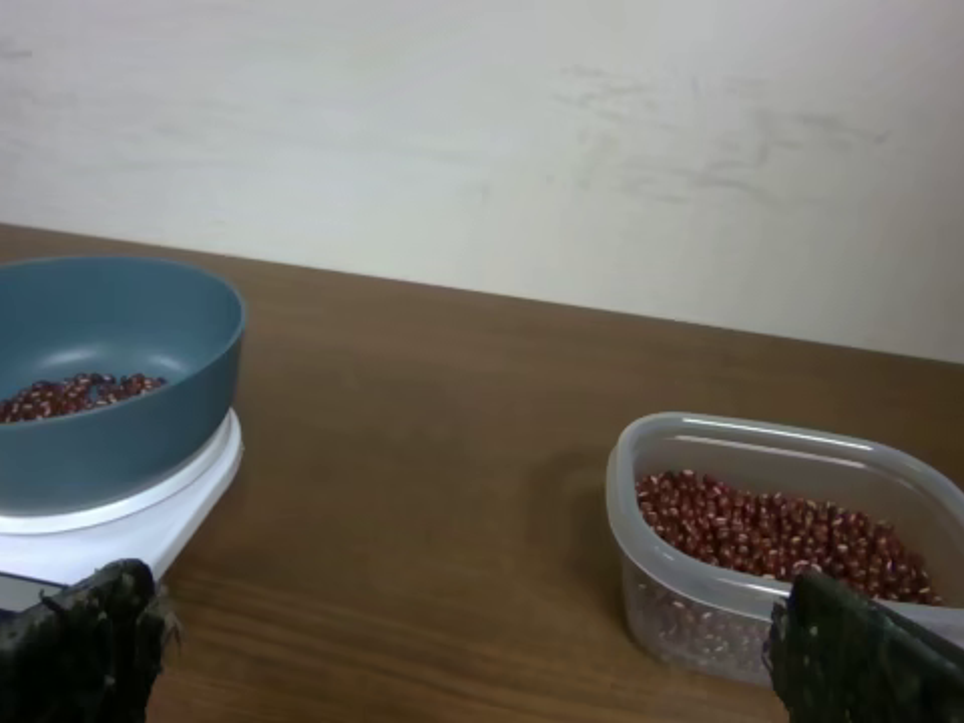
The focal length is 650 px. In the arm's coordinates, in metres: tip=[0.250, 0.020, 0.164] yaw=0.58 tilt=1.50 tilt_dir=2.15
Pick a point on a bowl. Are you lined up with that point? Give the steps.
Bowl: at (15, 324)
Spot straight below the gripper: below the image
Offset right in the image ≈ -0.250 m
Offset up in the image ≈ 0.252 m
Image right, in the arm's axes = (cos(yaw), sin(yaw)) = (cos(0.58), sin(0.58)) = (0.836, 0.548)
Image up, in the arm's axes = (-sin(yaw), cos(yaw)) = (-0.548, 0.836)
Move = offset right * image right + offset up * image up = -0.250 * (0.836, 0.548) + 0.252 * (-0.548, 0.836) = (-0.347, 0.074) m
New position = tip + move = (0.250, 0.020) + (-0.347, 0.074) = (-0.097, 0.094) m
Length of the move = sqrt((-0.347)^2 + 0.074^2) = 0.355 m
Lined up (within 0.02 m)? 0.355 >= 0.02, so no
